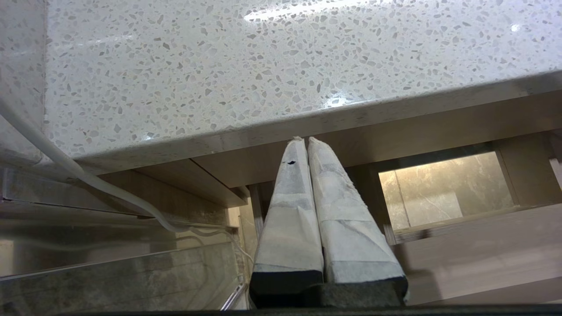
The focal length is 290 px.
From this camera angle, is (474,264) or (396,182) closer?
(474,264)

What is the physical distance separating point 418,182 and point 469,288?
0.387m

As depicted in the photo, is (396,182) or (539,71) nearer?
(539,71)

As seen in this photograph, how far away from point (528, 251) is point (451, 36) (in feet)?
2.605

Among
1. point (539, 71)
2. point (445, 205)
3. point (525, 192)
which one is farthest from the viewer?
point (445, 205)

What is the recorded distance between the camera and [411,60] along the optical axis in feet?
0.547

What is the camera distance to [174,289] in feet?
1.399

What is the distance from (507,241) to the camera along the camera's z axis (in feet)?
2.292

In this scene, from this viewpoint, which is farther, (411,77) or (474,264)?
(474,264)

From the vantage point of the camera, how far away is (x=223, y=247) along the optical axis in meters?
0.761

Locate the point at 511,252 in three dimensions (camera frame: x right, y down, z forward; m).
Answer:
(0.582, 0.223, 0.693)

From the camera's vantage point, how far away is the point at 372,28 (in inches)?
6.87

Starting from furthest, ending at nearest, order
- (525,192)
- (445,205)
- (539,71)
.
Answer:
(445,205) → (525,192) → (539,71)

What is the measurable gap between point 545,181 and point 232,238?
31.11 inches

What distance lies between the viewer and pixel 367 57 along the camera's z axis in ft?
0.557

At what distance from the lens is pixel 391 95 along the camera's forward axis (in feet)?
0.529

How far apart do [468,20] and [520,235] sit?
77.3cm

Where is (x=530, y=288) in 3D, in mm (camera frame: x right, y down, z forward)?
(602, 298, 667)

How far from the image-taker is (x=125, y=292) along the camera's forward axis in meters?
0.309

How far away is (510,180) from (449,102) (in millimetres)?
733

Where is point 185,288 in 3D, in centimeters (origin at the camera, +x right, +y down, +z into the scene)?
(-15.0, 20.7, 46.8)

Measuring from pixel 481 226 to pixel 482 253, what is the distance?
6.4cm

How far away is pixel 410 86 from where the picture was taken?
6.38 inches
